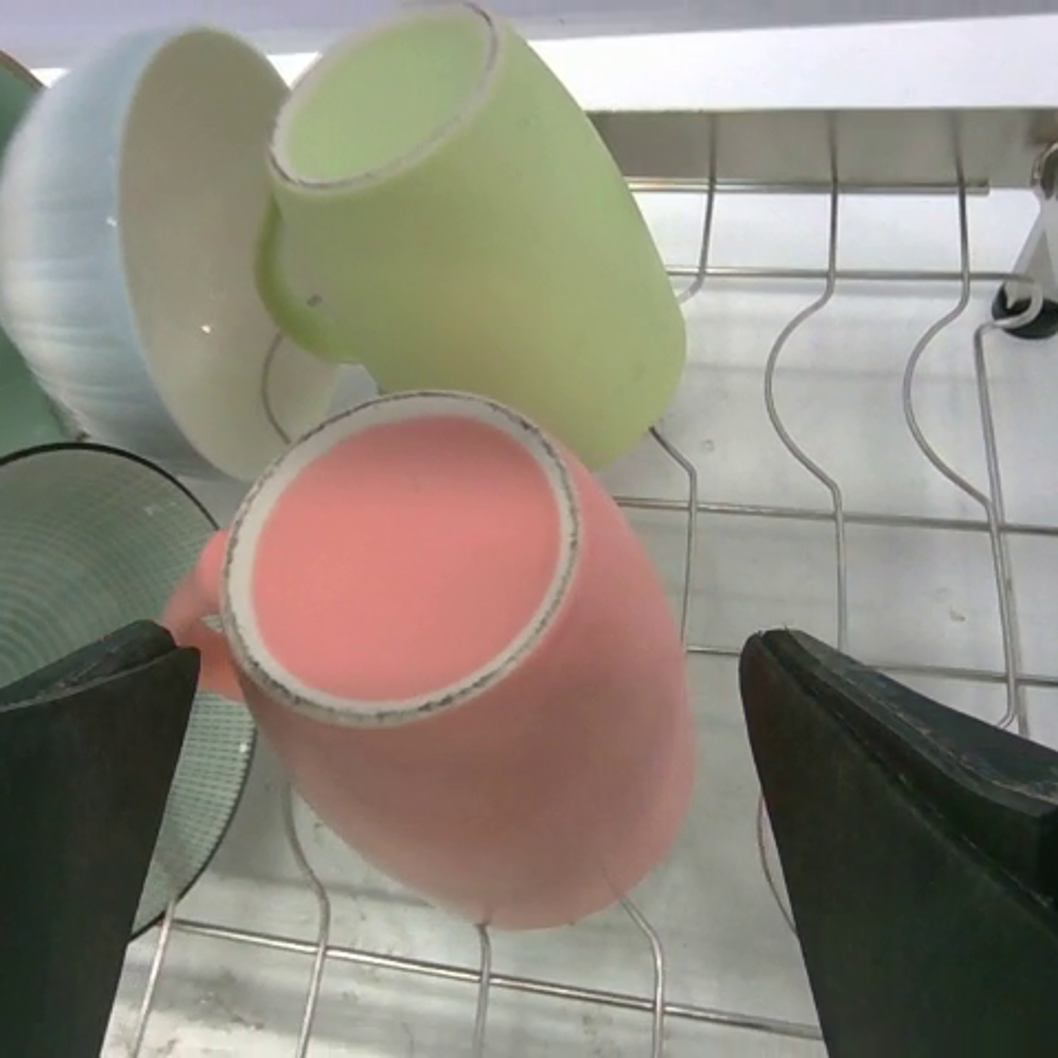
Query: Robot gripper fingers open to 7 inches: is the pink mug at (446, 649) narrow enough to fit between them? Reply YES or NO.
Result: YES.
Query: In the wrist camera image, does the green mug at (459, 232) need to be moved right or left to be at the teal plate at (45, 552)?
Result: Left.
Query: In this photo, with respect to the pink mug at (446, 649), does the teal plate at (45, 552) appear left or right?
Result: Left.
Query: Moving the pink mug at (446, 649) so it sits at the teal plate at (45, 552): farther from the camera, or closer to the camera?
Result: Farther.
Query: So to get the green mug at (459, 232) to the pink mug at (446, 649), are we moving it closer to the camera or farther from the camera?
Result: Closer.
